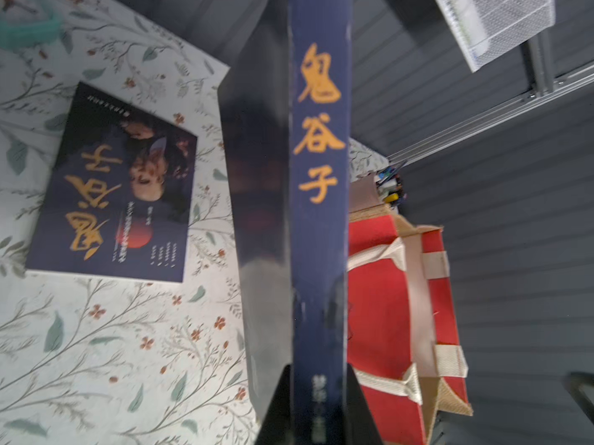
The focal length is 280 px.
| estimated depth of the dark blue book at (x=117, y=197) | 33.6 centimetres |
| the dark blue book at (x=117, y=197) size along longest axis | 20.8 centimetres |
